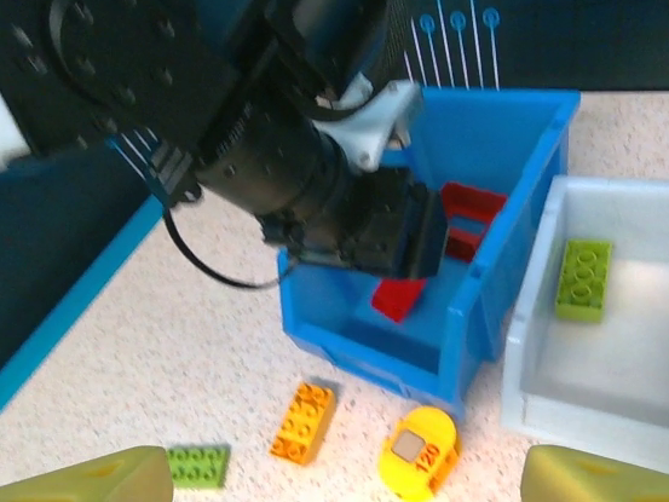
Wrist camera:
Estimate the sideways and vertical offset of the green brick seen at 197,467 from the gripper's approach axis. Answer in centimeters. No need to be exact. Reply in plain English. In the gripper's frame, pointing the fingers straight at the green brick seen at 197,467 calls for a shift of 12 cm to the left and 23 cm down.
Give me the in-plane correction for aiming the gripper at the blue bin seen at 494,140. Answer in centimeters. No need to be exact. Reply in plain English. You'd go 13 cm to the right and 1 cm up.
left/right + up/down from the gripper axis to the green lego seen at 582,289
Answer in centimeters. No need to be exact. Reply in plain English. In the tool frame, pointing the fingers straight at the green lego seen at 582,289 calls for a shift of 18 cm to the right and 8 cm down.
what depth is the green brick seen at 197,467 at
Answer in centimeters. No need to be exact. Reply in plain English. 40 cm.
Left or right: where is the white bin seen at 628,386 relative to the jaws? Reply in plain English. Pretty sure it's right.
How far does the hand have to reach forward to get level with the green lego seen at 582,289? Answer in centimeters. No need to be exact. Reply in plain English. The green lego seen at 582,289: 25 cm.
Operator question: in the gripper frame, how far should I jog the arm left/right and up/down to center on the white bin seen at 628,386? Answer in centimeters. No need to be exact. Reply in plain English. The in-plane displacement from the gripper axis to the white bin seen at 628,386 amounts to 20 cm to the right and 13 cm down.
